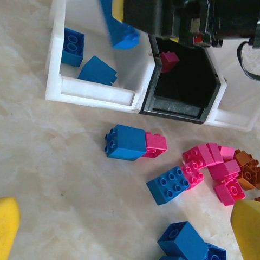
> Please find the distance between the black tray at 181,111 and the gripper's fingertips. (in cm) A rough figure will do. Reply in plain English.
From the end effector fingertips to the black tray at 181,111 it is 25 centimeters.
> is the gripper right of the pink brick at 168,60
no
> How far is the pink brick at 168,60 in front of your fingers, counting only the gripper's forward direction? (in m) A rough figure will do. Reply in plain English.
The approach-axis offset between the TCP and the pink brick at 168,60 is 0.31 meters.
